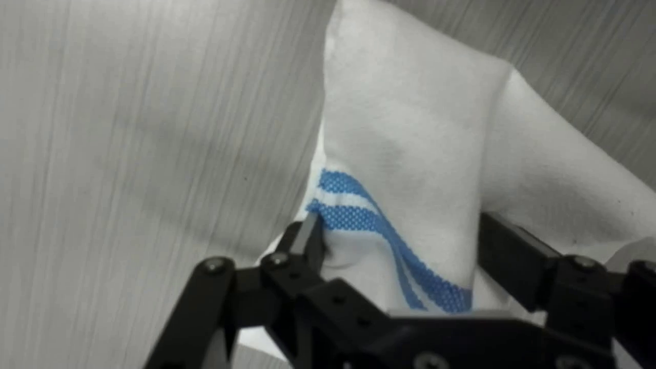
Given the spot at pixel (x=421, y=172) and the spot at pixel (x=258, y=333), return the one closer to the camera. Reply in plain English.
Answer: Of the spot at pixel (x=421, y=172) and the spot at pixel (x=258, y=333), the camera is closer to the spot at pixel (x=421, y=172).
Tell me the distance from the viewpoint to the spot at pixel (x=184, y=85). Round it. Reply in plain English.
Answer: The camera is separated from the spot at pixel (x=184, y=85) by 15 cm.
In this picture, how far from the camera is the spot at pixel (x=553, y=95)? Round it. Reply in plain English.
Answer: The z-distance from the camera to the spot at pixel (x=553, y=95) is 14 cm.
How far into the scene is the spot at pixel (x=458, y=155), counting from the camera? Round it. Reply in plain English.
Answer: The range from the camera to the spot at pixel (x=458, y=155) is 14 cm.
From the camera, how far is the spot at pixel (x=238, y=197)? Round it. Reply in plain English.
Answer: The distance between the camera and the spot at pixel (x=238, y=197) comes out to 16 cm.
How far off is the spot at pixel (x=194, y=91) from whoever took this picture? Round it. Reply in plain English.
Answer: The depth of the spot at pixel (x=194, y=91) is 15 cm.
